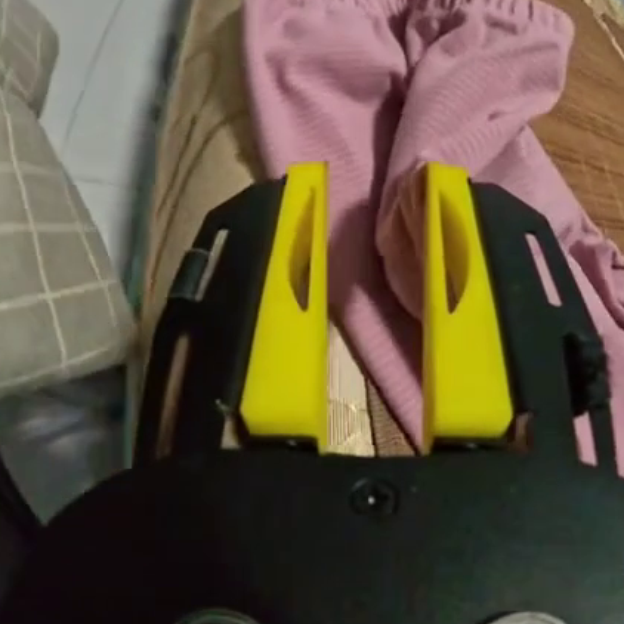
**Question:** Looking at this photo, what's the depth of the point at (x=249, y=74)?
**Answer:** ~26.4 cm

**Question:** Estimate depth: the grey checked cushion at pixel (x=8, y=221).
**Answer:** ~22.9 cm

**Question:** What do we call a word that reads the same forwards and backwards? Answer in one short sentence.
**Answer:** It is called a palindrome.

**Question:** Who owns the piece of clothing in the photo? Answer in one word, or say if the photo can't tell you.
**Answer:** Unknown

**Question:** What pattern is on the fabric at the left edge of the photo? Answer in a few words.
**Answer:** A check of pale lines

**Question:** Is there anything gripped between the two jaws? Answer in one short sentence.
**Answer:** No, the jaws are open and not gripping anything.

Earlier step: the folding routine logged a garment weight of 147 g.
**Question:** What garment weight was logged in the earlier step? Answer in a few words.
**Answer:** 147 g

